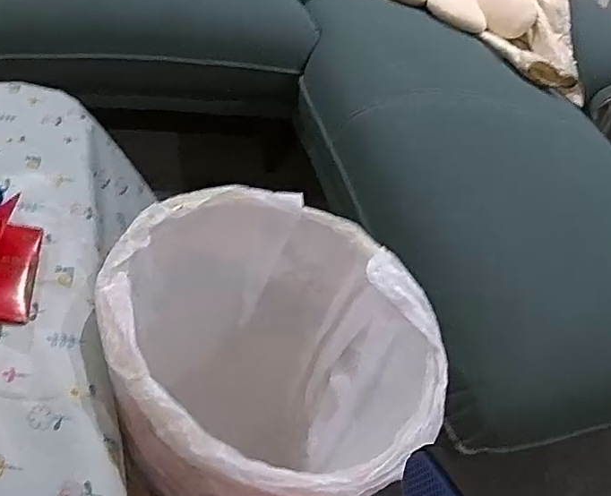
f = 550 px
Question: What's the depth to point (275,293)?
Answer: 523 mm.

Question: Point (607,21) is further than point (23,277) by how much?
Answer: That's about 951 mm.

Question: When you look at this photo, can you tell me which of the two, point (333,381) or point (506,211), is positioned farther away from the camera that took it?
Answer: That would be point (506,211).

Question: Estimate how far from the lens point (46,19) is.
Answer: Depth: 801 mm.

